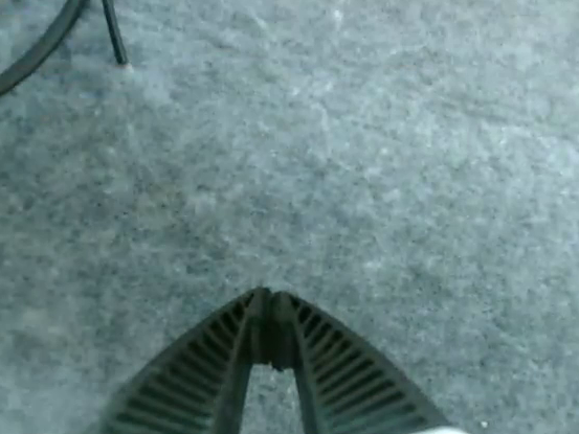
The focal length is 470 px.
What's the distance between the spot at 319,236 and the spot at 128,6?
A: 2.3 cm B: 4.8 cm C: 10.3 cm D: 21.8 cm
C
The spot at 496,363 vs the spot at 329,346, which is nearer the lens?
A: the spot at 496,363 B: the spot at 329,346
B
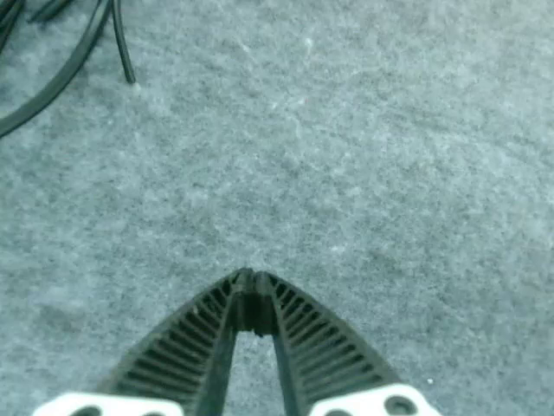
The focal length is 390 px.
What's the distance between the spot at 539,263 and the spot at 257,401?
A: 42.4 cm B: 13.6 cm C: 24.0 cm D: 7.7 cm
B
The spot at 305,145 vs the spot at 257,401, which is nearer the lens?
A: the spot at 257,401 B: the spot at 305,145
A
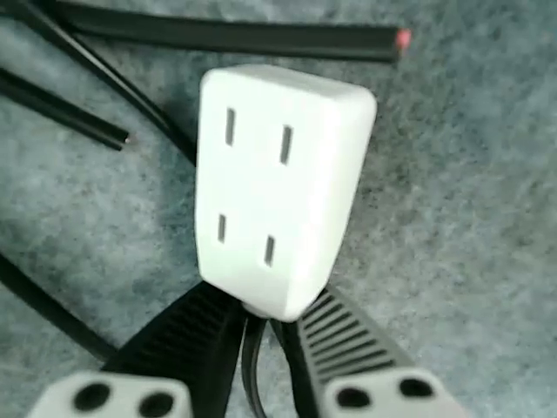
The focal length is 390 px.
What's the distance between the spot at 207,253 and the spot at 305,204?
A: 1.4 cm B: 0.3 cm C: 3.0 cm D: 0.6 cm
C
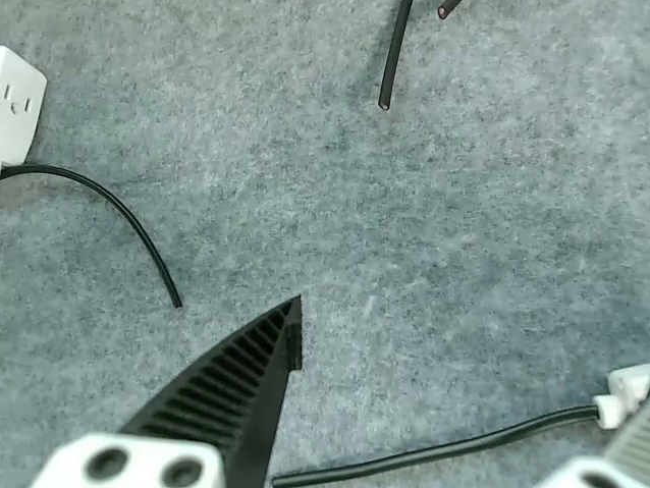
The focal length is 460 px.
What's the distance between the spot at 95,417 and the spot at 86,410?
0.6 cm.
